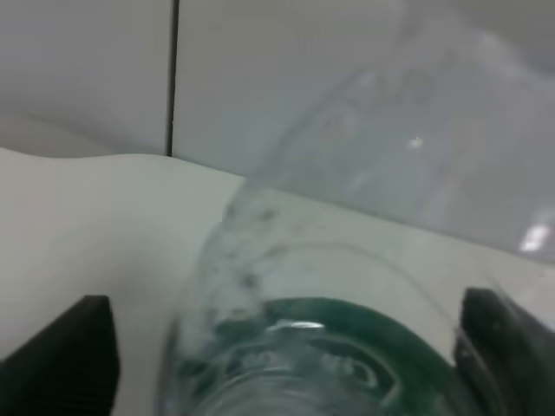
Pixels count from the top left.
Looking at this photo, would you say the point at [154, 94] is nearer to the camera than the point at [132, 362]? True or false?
false
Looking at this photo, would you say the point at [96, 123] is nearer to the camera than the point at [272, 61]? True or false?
false
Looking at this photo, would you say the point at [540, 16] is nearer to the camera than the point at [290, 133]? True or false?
true
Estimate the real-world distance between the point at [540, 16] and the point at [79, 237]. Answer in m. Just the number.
0.201
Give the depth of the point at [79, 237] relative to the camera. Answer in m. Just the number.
0.216
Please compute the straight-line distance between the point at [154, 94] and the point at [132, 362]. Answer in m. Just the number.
0.131
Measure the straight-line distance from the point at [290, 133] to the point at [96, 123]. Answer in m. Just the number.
0.100
